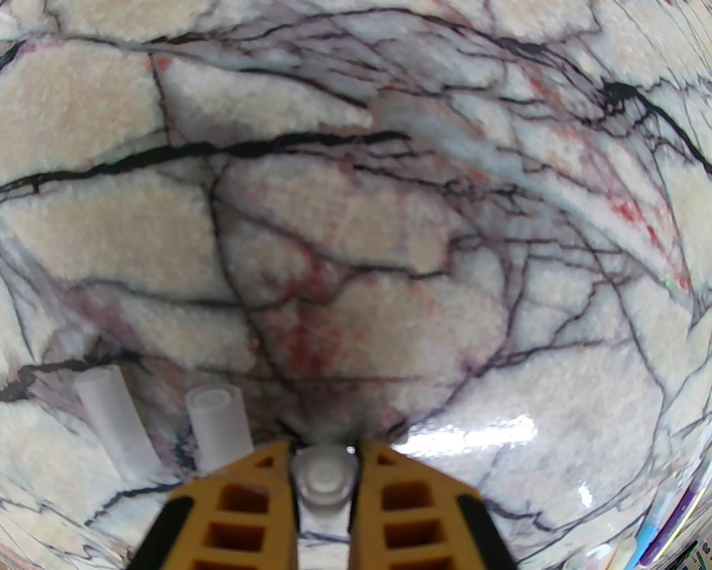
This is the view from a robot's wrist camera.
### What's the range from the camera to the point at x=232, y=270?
9.0 centimetres.

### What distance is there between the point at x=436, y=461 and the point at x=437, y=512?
4.8 centimetres.

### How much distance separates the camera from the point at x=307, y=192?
8.7 centimetres.

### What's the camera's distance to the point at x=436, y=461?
9.9 centimetres.

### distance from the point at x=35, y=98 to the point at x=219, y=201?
8.2 centimetres.

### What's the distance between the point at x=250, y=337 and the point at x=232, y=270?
1.8 centimetres.

